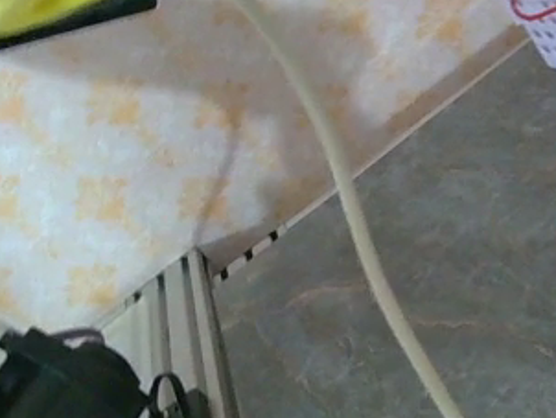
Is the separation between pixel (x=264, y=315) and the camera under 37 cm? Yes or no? no
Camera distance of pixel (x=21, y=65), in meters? 0.629 m
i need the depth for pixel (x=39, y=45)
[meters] 0.625 m
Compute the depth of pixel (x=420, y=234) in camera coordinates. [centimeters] 50.1 cm
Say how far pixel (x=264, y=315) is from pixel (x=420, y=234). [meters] 0.139 m
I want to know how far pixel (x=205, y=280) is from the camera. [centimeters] 66.6 cm
